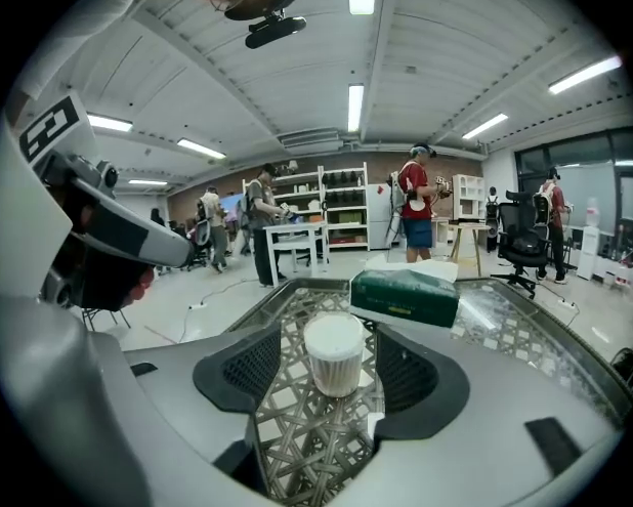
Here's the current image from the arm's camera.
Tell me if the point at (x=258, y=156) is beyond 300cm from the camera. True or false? true
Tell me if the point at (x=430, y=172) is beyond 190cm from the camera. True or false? true
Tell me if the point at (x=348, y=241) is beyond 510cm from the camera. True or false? false
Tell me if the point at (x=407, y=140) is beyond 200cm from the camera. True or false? true
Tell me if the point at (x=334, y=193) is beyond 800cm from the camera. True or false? false
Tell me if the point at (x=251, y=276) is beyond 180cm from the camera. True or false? true
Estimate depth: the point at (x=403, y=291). about 20cm
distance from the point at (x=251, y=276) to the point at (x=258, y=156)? about 350cm
